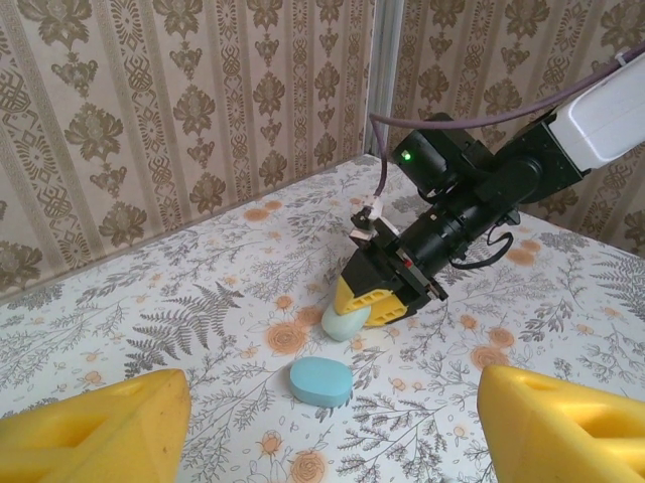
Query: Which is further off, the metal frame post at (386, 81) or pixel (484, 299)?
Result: The metal frame post at (386, 81) is farther.
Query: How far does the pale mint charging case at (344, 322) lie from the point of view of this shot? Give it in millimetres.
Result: Around 413 mm.
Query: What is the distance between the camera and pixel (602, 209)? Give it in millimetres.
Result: 648 mm or so.
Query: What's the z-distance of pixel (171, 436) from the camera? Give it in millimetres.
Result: Around 82 mm.
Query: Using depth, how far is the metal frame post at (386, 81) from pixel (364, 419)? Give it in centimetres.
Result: Around 69.2 cm.
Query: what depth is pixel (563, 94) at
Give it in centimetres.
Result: Approximately 30.9 cm.
